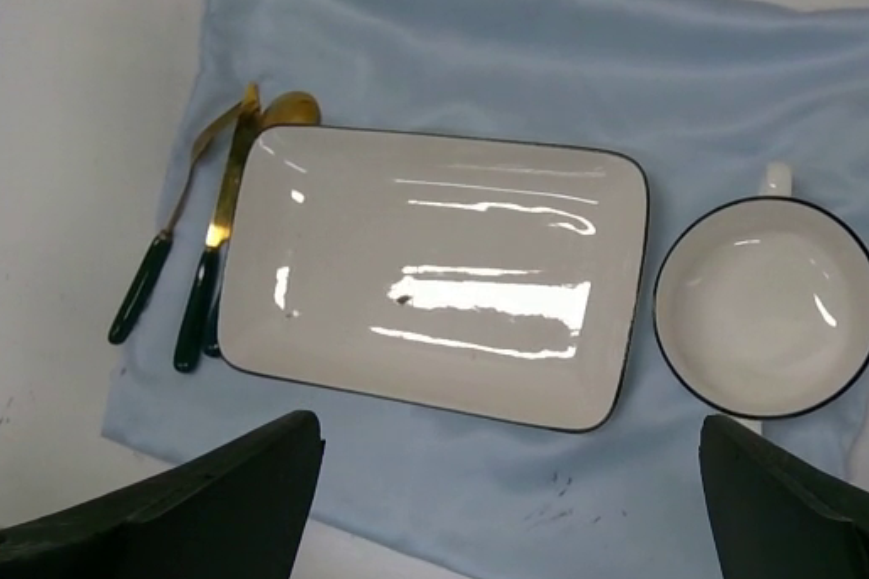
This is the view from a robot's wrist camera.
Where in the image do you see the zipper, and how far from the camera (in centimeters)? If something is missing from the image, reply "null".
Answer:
null
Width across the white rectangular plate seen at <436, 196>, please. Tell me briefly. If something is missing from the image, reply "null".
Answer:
The white rectangular plate seen at <436, 196> has a width of 15.3 cm.
